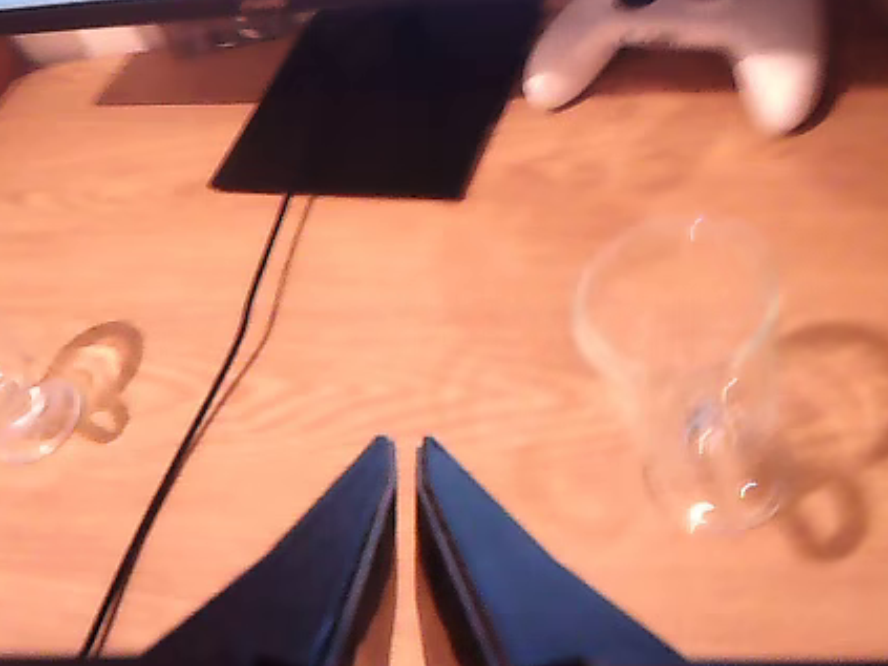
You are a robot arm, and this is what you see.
The cup at column 677, row 303 sits 43.9 cm from the camera.
To grasp the cup at column 677, row 303, the gripper must open about 7.1 cm.
